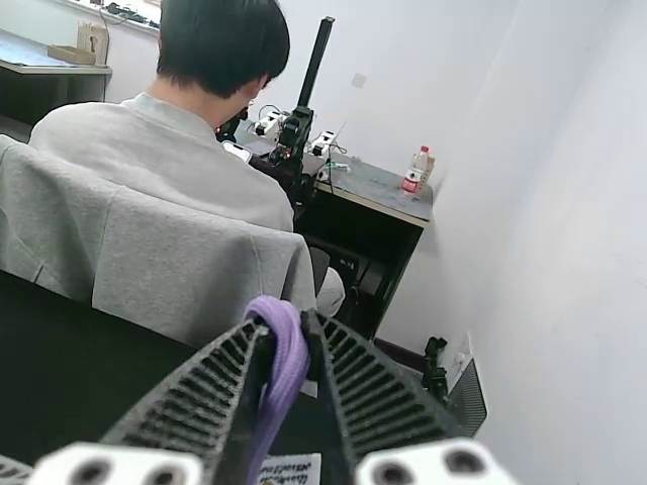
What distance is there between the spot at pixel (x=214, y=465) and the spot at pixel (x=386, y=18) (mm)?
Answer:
2274 millimeters
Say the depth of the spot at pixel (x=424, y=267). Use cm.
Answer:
220.8 centimeters
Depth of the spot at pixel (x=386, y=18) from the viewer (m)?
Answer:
2.077 meters
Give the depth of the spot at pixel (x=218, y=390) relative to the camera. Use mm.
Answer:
98 millimeters
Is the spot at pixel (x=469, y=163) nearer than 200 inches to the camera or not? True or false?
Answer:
true
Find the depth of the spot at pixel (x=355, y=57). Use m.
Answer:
2.156 meters
